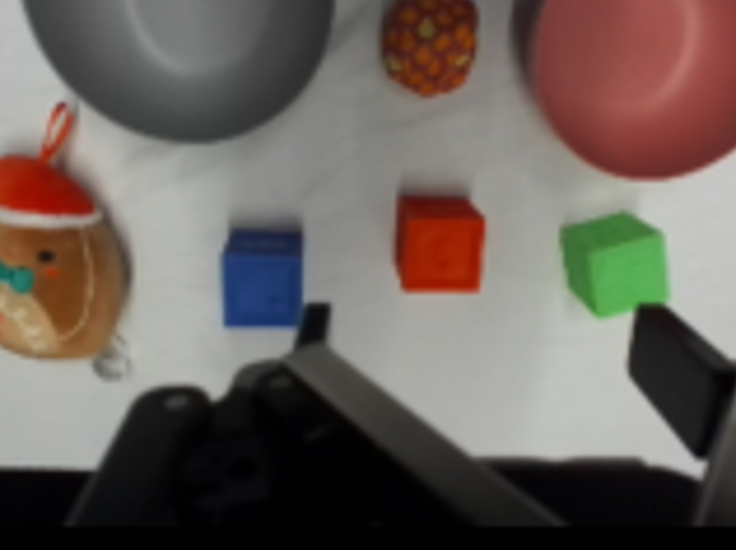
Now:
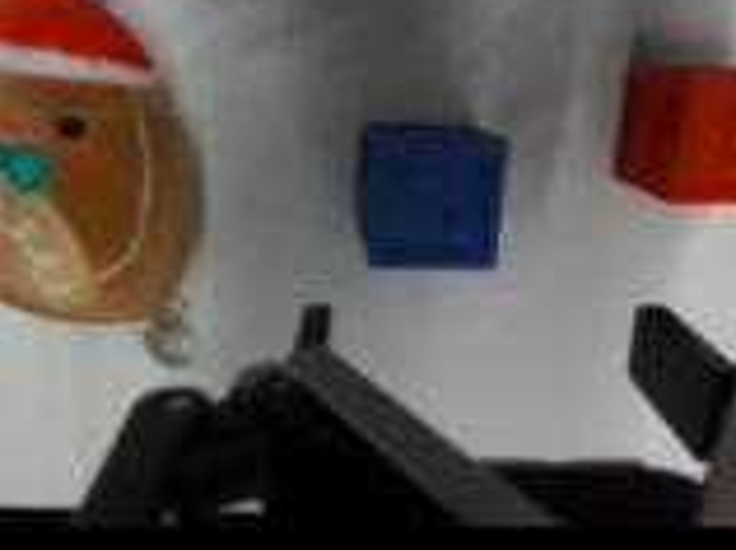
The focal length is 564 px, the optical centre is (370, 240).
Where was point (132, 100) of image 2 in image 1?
[81, 236]
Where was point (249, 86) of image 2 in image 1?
[158, 209]
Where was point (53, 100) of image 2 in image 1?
[35, 241]
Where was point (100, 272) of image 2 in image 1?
[62, 335]
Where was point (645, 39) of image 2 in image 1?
[407, 183]
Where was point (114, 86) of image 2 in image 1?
[70, 229]
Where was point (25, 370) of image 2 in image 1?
[15, 381]
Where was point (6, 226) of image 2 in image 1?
[10, 311]
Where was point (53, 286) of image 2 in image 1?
[36, 344]
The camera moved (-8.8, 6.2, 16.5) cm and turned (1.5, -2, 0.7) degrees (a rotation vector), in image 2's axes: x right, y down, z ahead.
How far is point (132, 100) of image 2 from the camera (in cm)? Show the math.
Match in image 1: (81, 236)
Lens distortion: small
Corrected for the turn = (81, 236) rotated by (-1.5, 2, -0.7) degrees = (105, 254)
Shift in y = 254 − 100 = 154 px
Pixels from centre = 254 − 240 = 14 px
Depth = (focal length × move down − pixels from centre × move ahead) ÷ shift = (564 × 6.2 − 14 × 16.5) ÷ 154 = (3496.8 − 231) ÷ 154 = 3265.8 ÷ 154 = 21.2 cm
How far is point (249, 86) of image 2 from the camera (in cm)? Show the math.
Match in image 1: (158, 209)
Lens distortion: small
Corrected for the turn = (158, 209) rotated by (-1.5, 2, -0.7) degrees = (180, 227)
Shift in y = 227 − 86 = 141 px
Pixels from centre = 227 − 240 = -13 px
Depth = (focal length × move down − pixels from centre × move ahead) ÷ shift = (564 × 6.2 − (-13) × 16.5) ÷ 141 = (3496.8 − (-214.5)) ÷ 141 = 3711.3 ÷ 141 = 26.3 cm
